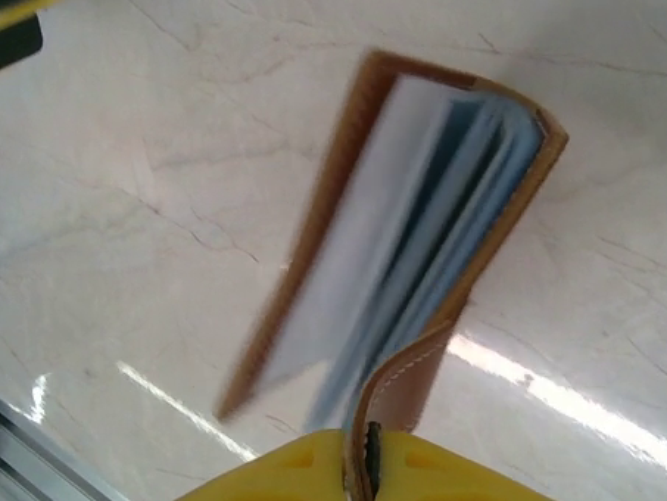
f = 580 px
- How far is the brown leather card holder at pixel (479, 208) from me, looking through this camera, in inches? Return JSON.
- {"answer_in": 7.1}
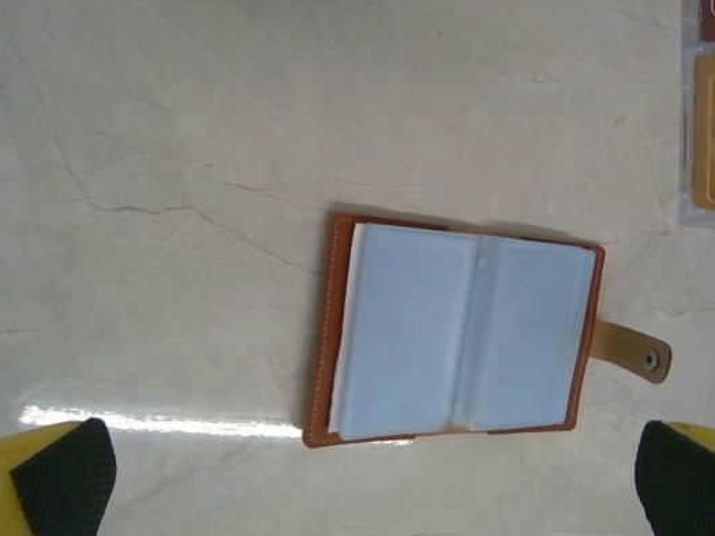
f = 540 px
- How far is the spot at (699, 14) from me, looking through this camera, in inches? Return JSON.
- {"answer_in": 11.1}
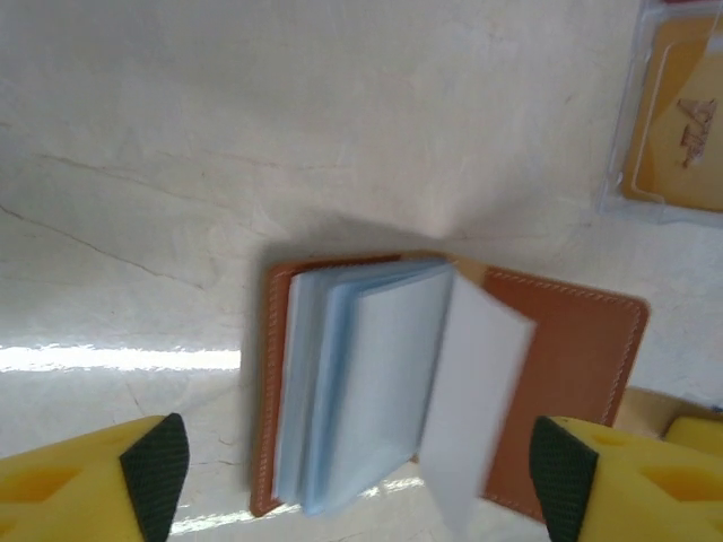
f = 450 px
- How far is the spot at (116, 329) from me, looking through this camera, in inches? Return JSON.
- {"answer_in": 5.2}
